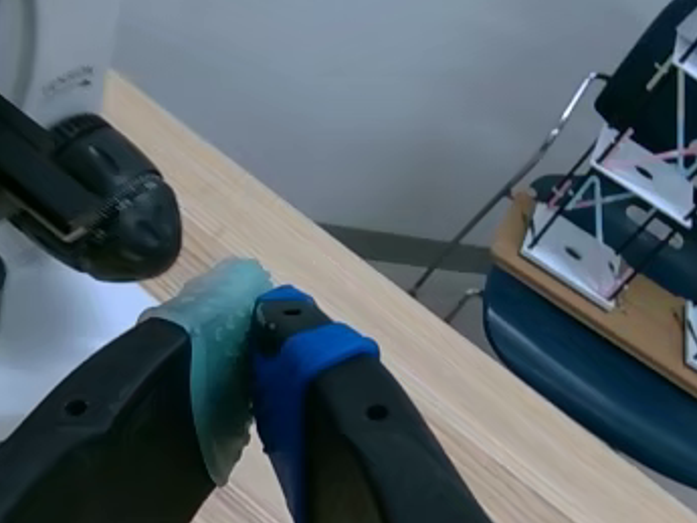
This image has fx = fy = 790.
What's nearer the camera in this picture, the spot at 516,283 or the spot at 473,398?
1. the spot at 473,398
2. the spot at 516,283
1
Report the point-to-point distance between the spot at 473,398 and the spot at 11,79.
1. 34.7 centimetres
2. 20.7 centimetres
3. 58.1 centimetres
1
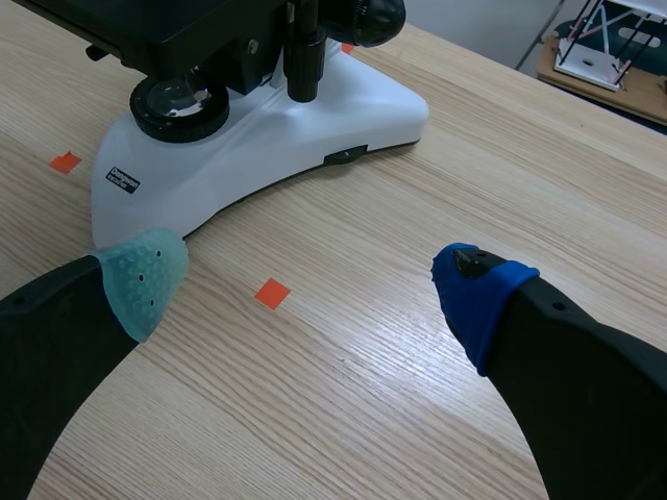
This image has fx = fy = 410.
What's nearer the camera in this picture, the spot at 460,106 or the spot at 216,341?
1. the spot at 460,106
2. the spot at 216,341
2
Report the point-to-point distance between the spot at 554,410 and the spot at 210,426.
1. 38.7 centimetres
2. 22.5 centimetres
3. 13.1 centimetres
2
